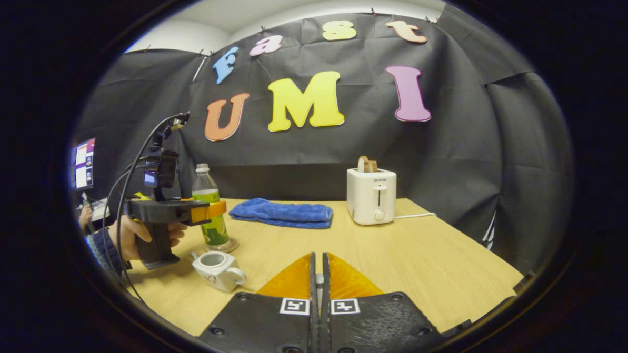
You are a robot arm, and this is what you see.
(1) How far does the camera sit from the spot at column 222, row 269 (metres)?
Solution: That's 0.169 metres.
(2) Could you work out the distance between the spot at column 222, row 269 and the spot at column 239, row 179 (metres)?
Solution: About 0.688 metres, straight-line.
(3) distance from camera to the spot at column 330, row 90 (metres)?
Solution: Its depth is about 0.653 metres.
(4) what is the distance from camera to the spot at column 305, row 74 minus the distance to the spot at column 448, row 174
Use metres.
Solution: Roughly 0.150 metres.
(5) Estimate the distance between the camera and the spot at column 205, row 227. Use metres.
Solution: About 0.285 metres.
(6) Tell me which of the spot at column 239, row 179 and the spot at column 216, row 189 sits nearer to the lens.
Solution: Closer: the spot at column 216, row 189
(7) From the spot at column 216, row 189, how far is the spot at column 448, row 174 (metres)?
Solution: approx 0.784 metres
